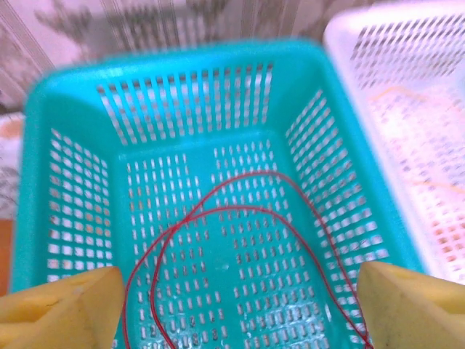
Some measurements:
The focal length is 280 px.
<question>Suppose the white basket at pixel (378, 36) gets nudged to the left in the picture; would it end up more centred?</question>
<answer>yes</answer>
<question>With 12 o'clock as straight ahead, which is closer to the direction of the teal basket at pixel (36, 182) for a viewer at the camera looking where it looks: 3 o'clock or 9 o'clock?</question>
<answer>9 o'clock</answer>
